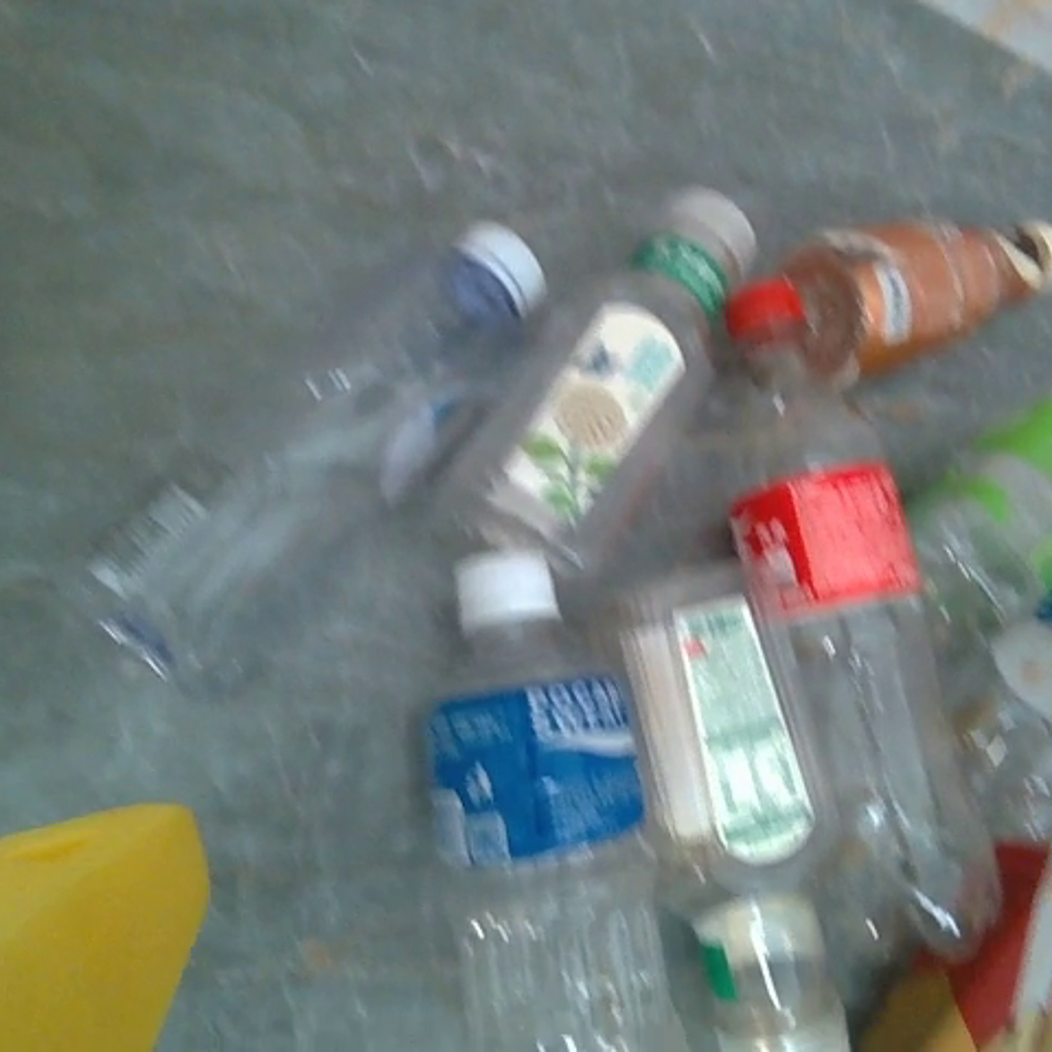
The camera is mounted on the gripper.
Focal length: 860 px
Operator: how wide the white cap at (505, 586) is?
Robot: 2.9 cm
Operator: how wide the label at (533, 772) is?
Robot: 5.8 cm
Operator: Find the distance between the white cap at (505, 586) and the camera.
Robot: 26.5 cm
